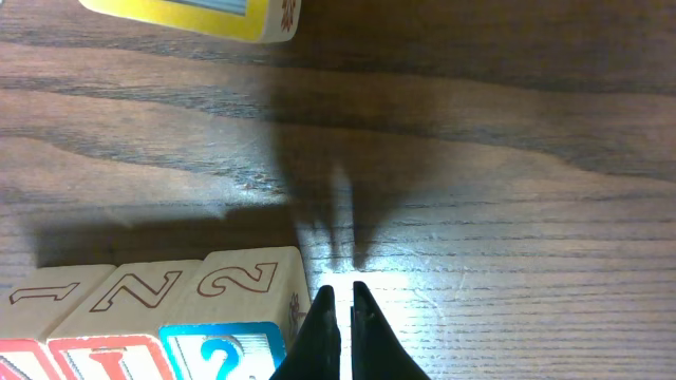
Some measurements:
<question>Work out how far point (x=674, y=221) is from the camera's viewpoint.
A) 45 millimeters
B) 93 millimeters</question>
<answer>B</answer>
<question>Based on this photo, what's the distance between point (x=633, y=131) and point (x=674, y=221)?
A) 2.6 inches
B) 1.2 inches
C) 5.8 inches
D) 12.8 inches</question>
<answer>B</answer>
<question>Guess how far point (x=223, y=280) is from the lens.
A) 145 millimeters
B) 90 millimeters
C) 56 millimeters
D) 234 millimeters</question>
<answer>B</answer>
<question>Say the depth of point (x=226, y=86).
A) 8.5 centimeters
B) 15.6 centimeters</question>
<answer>A</answer>
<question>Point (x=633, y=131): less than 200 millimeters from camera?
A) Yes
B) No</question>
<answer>A</answer>
